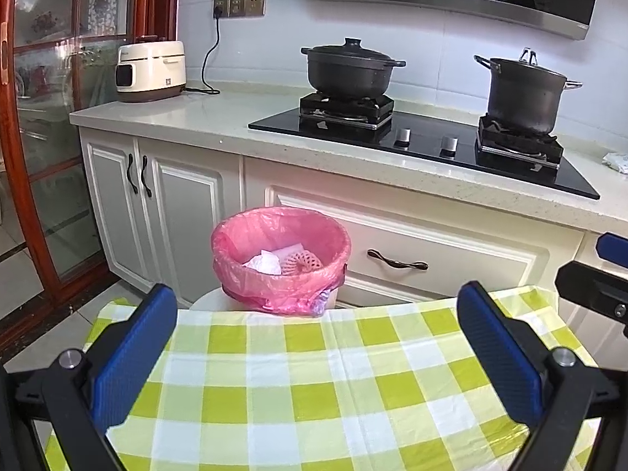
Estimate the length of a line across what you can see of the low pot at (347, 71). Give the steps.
True span ~ 21.9 cm
Edge pixels: (307, 68), (393, 68)
Span in the image = 393 - 307 = 86 px
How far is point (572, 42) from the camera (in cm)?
80.6
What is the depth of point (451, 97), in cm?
104.7
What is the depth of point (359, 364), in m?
0.42
